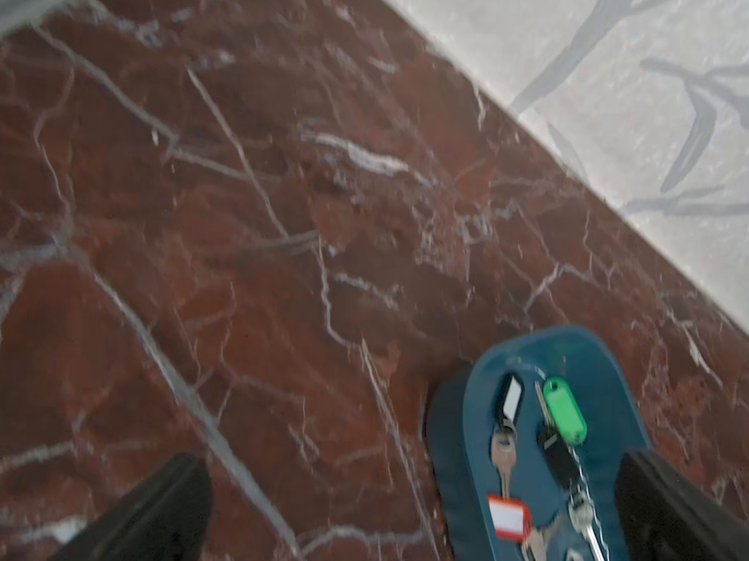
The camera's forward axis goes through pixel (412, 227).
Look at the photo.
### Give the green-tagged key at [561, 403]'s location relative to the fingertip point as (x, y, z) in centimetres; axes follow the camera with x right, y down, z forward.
(12.7, 8.7, 27.0)

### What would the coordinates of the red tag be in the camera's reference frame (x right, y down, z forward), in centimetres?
(7.1, 19.0, 30.9)

